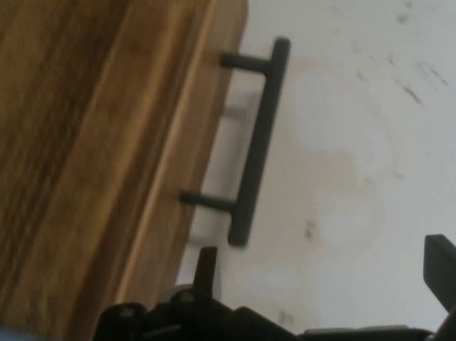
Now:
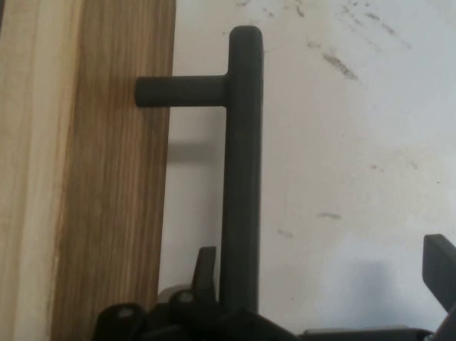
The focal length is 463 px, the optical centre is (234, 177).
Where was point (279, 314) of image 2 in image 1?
[358, 224]
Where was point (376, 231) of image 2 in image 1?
[423, 188]
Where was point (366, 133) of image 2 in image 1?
[423, 134]
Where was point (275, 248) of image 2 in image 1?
[360, 187]
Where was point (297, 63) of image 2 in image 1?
[386, 88]
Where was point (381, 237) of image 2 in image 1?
[426, 191]
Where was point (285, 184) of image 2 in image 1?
[370, 153]
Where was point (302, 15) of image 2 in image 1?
[392, 63]
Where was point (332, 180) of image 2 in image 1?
[400, 156]
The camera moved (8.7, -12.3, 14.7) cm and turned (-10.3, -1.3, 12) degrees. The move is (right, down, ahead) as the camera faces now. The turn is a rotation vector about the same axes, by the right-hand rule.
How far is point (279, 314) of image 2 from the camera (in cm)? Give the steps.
Match in image 1: (358, 224)
Lens distortion: small
With the camera's turn undone = (358, 224) rotated by (10.3, 1.3, -12) degrees = (368, 113)
Shift in y = 113 - 314 = -201 px
Pixels from centre = 113 - 177 = -64 px
Depth = (focal length · move down - pixels from centre · move ahead) / shift = (463 · (-12.3) - (-64) · 14.7) / (-201) = (-5694.9 - (-940.8)) / (-201) = -4754.1 / (-201) = 23.7 cm
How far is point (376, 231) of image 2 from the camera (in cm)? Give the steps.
Match in image 1: (423, 188)
Lens distortion: small
With the camera's turn undone = (423, 188) rotated by (10.3, 1.3, -12) degrees = (428, 62)
Shift in y = 62 - 231 = -169 px
Pixels from centre = 62 - 177 = -115 px
Depth = (focal length · move down - pixels from centre · move ahead) / shift = (463 · (-12.3) - (-115) · 14.7) / (-169) = (-5694.9 - (-1690.5)) / (-169) = -4004.4 / (-169) = 23.7 cm
